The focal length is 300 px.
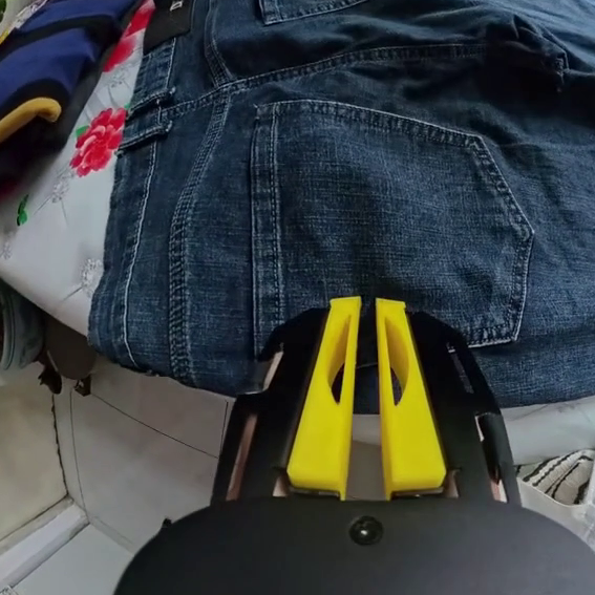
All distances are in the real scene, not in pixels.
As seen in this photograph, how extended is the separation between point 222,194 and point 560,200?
9.16 inches

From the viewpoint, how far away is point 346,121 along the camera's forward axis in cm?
17.2

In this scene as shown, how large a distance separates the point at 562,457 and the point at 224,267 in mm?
286

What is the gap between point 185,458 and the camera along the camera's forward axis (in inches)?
46.74

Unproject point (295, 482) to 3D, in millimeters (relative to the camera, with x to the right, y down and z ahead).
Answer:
(-3, 43, 62)

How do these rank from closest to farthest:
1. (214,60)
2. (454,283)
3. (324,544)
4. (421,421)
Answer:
1. (324,544)
2. (421,421)
3. (454,283)
4. (214,60)

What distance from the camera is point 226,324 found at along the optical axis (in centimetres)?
17.2

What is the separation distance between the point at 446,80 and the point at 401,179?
0.103 metres

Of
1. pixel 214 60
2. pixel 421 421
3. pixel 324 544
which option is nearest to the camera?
pixel 324 544

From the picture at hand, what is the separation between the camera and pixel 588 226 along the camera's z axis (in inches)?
5.45

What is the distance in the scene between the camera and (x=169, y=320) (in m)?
0.177

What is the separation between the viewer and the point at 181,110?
0.223 metres

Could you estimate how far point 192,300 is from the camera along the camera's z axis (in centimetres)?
17.6

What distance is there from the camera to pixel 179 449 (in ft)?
3.911

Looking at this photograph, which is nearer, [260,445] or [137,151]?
[260,445]

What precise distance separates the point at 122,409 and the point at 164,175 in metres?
1.416

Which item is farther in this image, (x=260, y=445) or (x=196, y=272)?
(x=196, y=272)

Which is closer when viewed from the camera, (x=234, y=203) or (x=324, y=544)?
(x=324, y=544)

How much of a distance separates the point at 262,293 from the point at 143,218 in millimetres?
117

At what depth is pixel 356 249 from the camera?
0.162 metres

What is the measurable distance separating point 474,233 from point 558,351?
0.309 feet

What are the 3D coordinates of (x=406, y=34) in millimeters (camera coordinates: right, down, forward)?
(66, -198, 158)

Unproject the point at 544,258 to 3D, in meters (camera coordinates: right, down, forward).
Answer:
(0.154, -0.026, 0.143)
